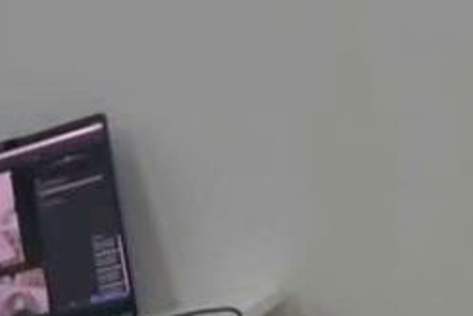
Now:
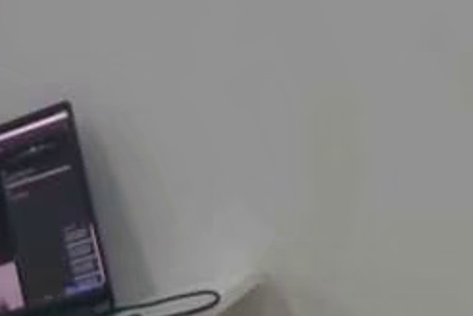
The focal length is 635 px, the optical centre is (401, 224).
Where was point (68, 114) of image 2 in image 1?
[102, 126]
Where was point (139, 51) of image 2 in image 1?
[175, 67]
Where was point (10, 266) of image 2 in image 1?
[38, 272]
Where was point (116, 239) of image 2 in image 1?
[142, 251]
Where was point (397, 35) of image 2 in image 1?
[429, 62]
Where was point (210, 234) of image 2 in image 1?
[235, 250]
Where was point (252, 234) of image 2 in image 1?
[276, 252]
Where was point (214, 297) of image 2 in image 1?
[236, 315]
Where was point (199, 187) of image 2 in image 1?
[226, 204]
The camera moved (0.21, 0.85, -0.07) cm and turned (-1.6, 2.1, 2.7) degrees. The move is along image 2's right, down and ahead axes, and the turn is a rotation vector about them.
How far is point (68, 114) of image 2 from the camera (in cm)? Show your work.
Same point in image 1: (102, 126)
Lens distortion: small
Without the rotation = (102, 126) rotated by (1.6, -2.1, -2.7) degrees = (67, 121)
Disparity in y = 121 − 114 = 7 px, too small to triangulate
Estimated depth ≈ 76.4 cm
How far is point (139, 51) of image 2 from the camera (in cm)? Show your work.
Same point in image 1: (175, 67)
Lens distortion: small
Without the rotation = (175, 67) rotated by (1.6, -2.1, -2.7) degrees = (139, 57)
Disparity in y = 57 − 51 = 6 px, too small to triangulate
Estimated depth ≈ 76.7 cm
